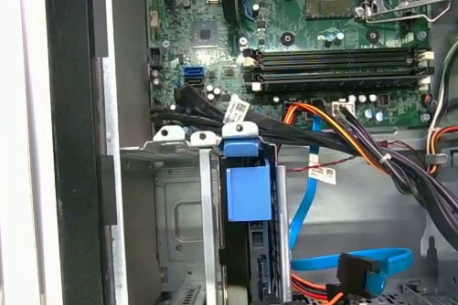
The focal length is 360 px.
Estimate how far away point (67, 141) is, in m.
0.157
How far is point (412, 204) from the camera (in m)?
0.337
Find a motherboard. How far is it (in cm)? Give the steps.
Location: (271, 31)
Opposite edges: (149, 42), (429, 42)
Span in pixels = 429 − 149 = 280 px
True span ≈ 24.5 cm
Depth = focal length × true span ÷ span in pixels = 360 × 24.5 ÷ 280 = 31.5 cm
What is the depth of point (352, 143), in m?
0.263
